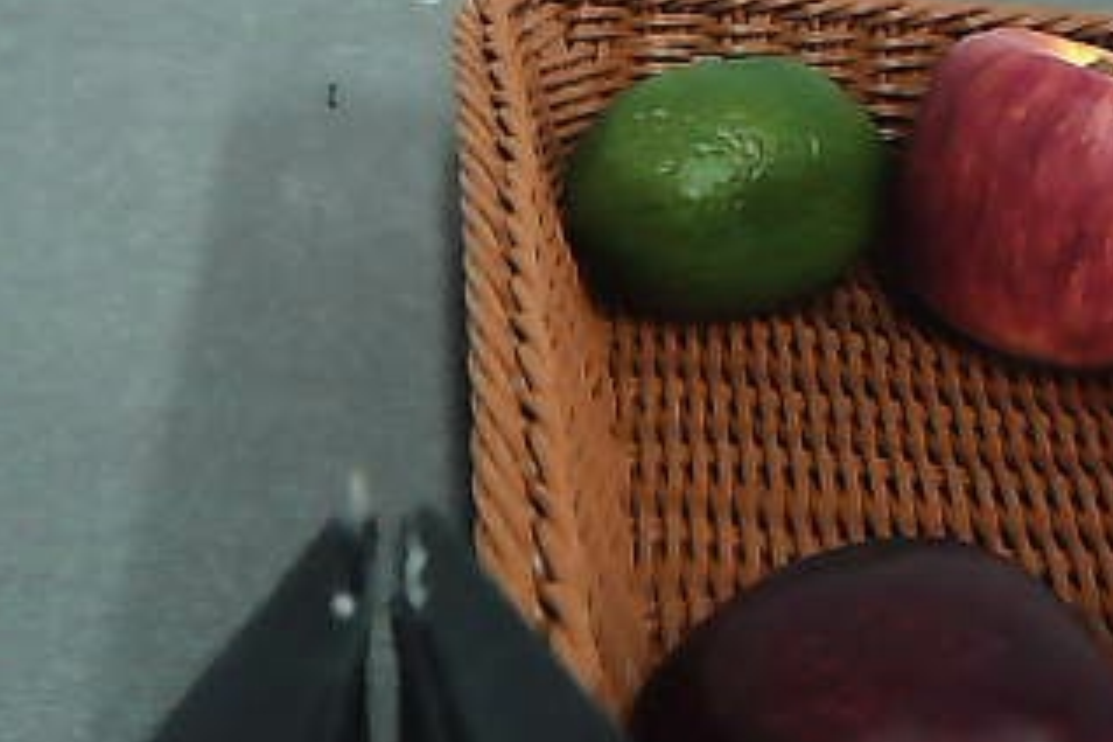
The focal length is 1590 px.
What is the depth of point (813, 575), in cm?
21.7
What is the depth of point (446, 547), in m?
0.118
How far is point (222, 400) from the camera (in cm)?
34.6
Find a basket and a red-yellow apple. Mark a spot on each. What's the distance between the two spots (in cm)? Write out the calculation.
Basket: at (652, 460), depth: about 32.3 cm
Red-yellow apple: at (1072, 180), depth: about 32.7 cm
Difference in the image plane: about 10.4 cm
Depth difference = 32.7 - 32.3 = 0.4 cm
Distance = sqrt(difference in the image plane^2 + depth difference^2) = sqrt(10.4^2 + 0.4^2) = 10.4 cm
